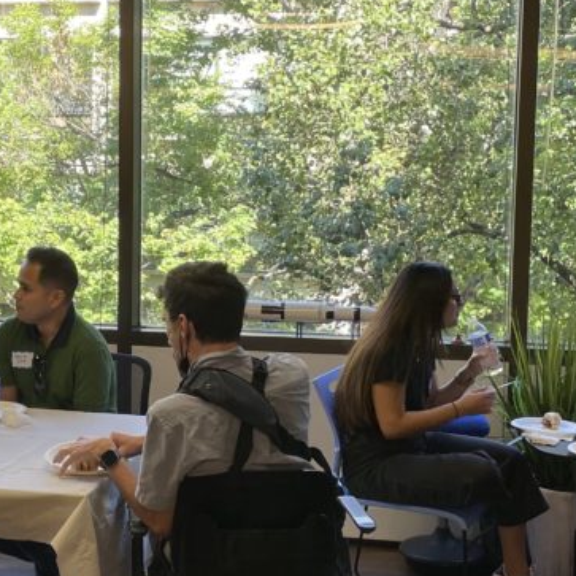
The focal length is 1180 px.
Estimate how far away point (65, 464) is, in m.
3.086
